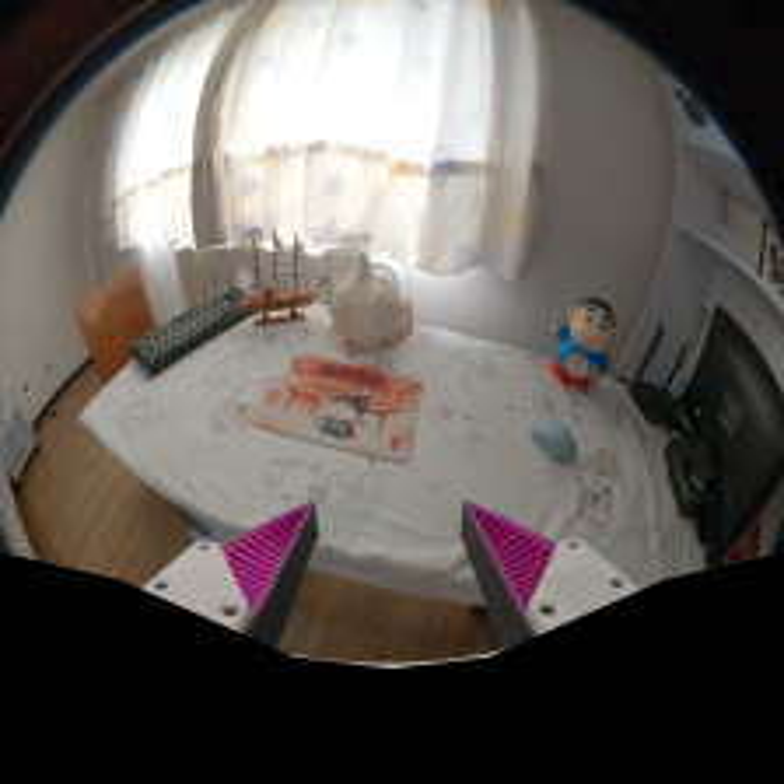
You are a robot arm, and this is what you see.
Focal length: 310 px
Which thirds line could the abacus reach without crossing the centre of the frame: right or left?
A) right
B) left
B)
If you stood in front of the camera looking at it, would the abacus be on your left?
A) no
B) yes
A)
